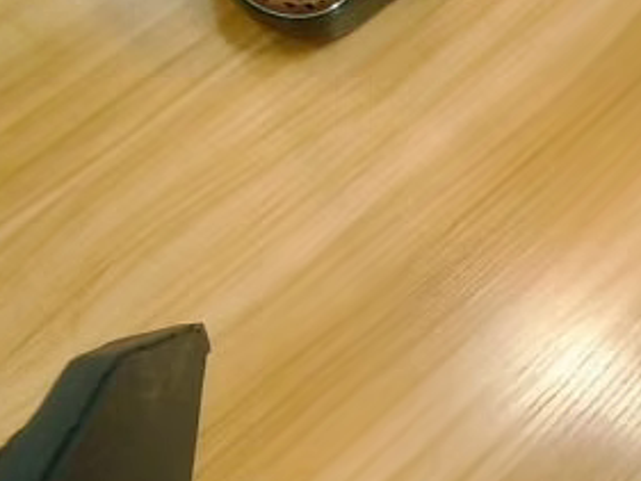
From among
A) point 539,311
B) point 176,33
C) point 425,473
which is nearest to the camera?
point 425,473

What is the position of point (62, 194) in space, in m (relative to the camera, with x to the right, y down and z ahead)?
(-0.110, -0.017, 0.323)

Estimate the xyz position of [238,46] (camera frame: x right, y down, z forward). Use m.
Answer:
(-0.036, -0.088, 0.351)

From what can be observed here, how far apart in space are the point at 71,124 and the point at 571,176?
9.03 inches

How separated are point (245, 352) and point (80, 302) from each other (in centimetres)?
7.1

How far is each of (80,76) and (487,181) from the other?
19.0 centimetres

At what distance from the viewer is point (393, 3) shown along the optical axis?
0.361 m

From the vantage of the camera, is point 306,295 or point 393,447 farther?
point 306,295

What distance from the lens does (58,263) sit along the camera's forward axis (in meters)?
0.311

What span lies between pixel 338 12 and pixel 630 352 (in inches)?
8.02

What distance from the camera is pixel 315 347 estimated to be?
29.5 cm

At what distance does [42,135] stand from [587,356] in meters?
0.262

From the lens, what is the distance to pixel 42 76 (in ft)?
1.132

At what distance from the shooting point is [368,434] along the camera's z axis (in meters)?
0.280

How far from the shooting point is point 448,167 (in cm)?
32.7

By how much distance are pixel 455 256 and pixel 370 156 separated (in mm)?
62

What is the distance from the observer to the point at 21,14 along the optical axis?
0.357 m

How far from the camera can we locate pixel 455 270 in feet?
1.010

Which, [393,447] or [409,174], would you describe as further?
[409,174]

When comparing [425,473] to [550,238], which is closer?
[425,473]

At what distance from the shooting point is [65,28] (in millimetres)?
354

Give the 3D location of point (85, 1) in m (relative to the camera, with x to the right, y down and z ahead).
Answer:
(-0.106, -0.107, 0.360)

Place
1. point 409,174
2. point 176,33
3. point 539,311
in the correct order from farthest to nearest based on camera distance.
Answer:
point 176,33
point 409,174
point 539,311
